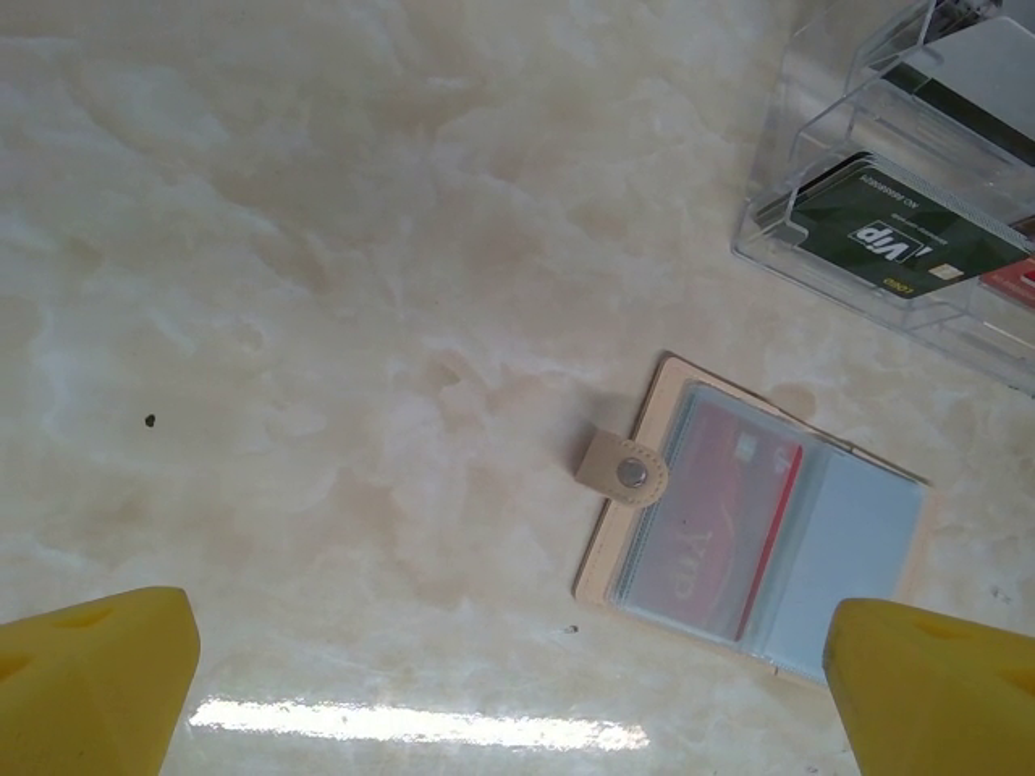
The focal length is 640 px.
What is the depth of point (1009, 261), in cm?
24.0
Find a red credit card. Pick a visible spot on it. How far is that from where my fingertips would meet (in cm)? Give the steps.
Where the fingertips would meet: at (512, 625), depth ≈ 9.4 cm
Red credit card: at (702, 548), depth ≈ 25.4 cm
Ahead = object depth − fingertip depth = 25.4 − 9.4 = 16.0 cm
Right of the fingertips ≈ 7.8 cm
Down from the fingertips ≈ 2.8 cm
Straight-line distance = √(ahead² + right² + down²) = √(16.0² + 7.8² + 2.8²) = 18.0 cm
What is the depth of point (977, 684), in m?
0.066
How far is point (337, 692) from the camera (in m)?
0.219
